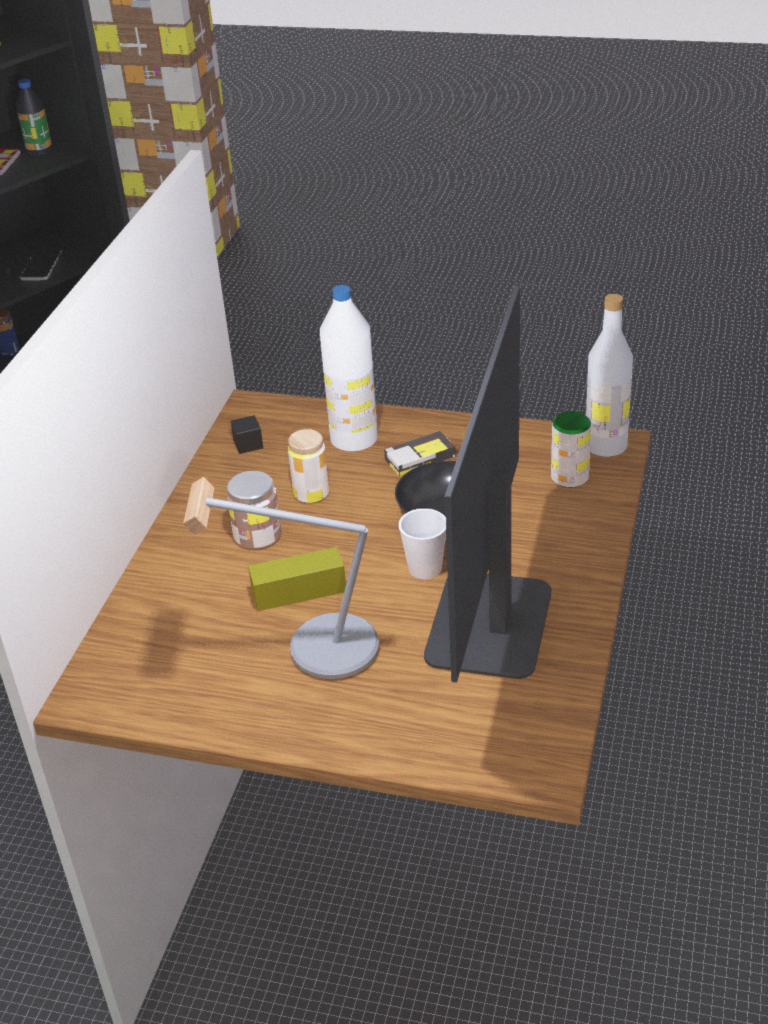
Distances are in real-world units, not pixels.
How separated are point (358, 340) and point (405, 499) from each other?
0.943 ft

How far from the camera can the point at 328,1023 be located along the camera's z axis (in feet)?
8.41

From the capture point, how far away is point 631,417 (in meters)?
4.02

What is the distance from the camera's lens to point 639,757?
9.908 feet

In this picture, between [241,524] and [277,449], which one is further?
[277,449]

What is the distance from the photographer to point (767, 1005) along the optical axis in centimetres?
254.2

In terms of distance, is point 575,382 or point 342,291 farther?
point 575,382

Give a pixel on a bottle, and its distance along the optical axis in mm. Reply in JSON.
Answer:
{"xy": [348, 374], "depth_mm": 2432}

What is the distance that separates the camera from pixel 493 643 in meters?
2.11

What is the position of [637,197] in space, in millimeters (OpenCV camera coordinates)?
(936, -1162, 5114)

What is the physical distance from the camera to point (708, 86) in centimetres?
588.6

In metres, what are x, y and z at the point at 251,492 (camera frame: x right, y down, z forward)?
(-0.217, -0.032, 2.270)

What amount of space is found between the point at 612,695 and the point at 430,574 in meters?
1.08

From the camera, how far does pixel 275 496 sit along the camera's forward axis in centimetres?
229.5

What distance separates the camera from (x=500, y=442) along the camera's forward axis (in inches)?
80.27

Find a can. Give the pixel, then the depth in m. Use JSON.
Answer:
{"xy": [570, 449], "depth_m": 2.357}

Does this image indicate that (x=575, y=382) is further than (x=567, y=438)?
Yes

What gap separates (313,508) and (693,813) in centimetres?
111.0

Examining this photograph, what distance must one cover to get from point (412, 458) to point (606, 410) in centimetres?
35.1
